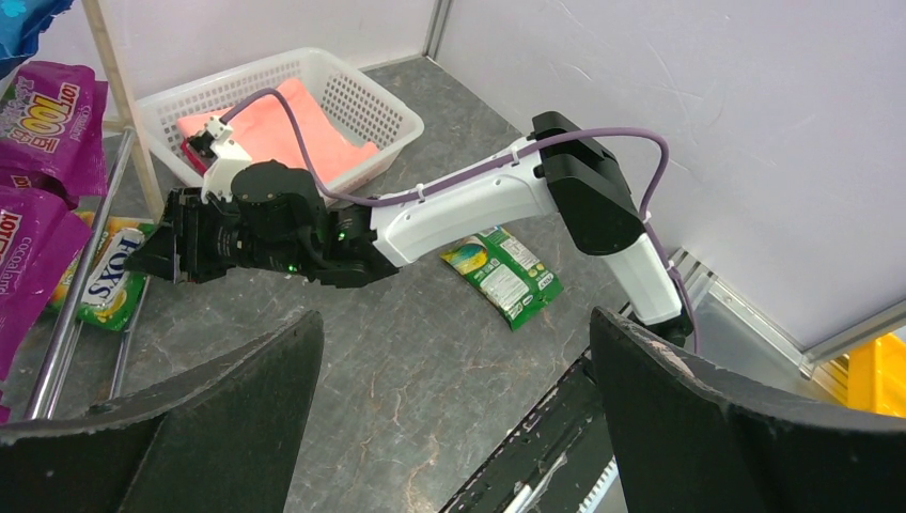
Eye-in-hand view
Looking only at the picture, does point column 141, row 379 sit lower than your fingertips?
Yes.
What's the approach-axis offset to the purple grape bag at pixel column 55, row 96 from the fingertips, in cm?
Approximately 26.9 centimeters.
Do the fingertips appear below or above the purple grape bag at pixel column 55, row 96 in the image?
In the image, the fingertips are below the purple grape bag at pixel column 55, row 96.
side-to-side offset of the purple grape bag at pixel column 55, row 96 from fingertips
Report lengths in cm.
I'd say 33.6 centimeters left.
